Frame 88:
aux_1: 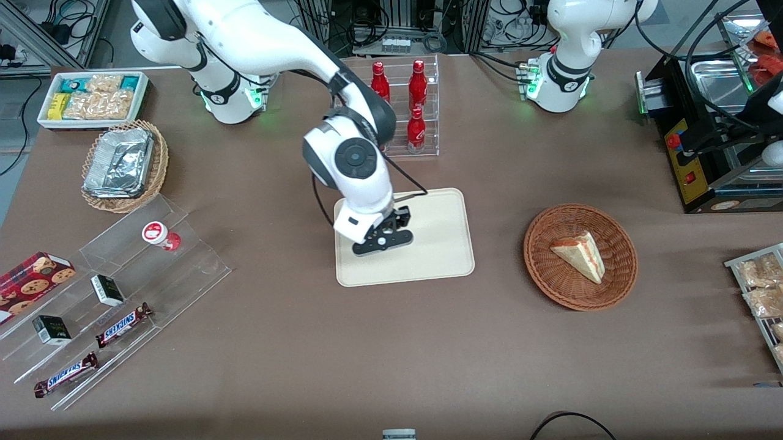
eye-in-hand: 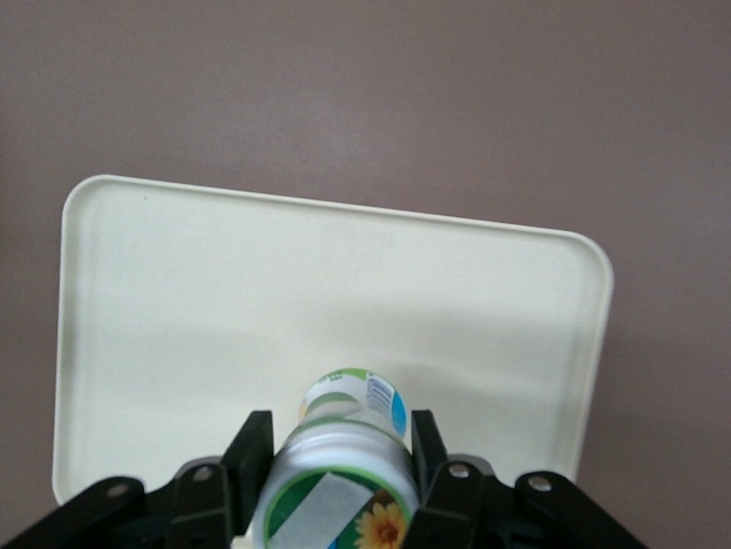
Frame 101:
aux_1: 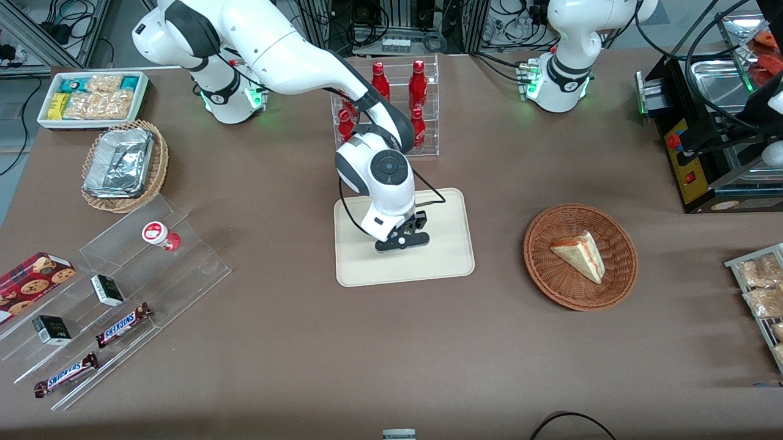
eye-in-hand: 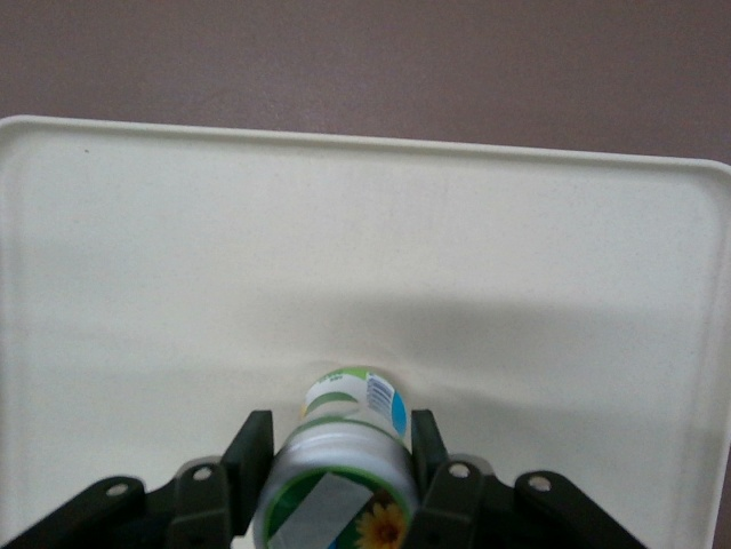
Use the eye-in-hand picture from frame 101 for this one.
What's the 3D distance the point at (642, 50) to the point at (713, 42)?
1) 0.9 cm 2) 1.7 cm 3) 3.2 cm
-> 3
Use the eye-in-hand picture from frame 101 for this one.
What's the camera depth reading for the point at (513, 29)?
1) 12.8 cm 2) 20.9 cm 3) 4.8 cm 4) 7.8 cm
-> 2
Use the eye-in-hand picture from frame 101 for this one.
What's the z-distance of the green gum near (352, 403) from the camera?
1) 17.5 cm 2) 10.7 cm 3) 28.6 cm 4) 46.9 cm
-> 1
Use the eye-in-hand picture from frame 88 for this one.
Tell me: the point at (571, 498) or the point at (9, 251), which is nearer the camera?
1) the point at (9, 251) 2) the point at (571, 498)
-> 2
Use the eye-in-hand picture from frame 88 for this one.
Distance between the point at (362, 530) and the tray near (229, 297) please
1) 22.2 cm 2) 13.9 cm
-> 1
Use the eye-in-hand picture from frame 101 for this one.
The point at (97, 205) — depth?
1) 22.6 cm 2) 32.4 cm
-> 1
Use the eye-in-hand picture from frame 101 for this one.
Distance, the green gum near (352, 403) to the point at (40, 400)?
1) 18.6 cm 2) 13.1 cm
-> 1
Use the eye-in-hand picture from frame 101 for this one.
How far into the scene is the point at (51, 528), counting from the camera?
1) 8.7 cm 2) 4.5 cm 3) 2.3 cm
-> 1
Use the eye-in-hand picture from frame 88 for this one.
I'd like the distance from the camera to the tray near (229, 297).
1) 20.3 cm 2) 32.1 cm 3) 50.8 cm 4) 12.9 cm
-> 2
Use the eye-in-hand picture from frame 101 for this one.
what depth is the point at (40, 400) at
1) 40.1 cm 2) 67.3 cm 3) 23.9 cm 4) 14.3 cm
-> 3
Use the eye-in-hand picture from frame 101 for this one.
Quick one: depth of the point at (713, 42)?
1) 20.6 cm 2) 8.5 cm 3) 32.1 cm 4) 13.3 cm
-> 1
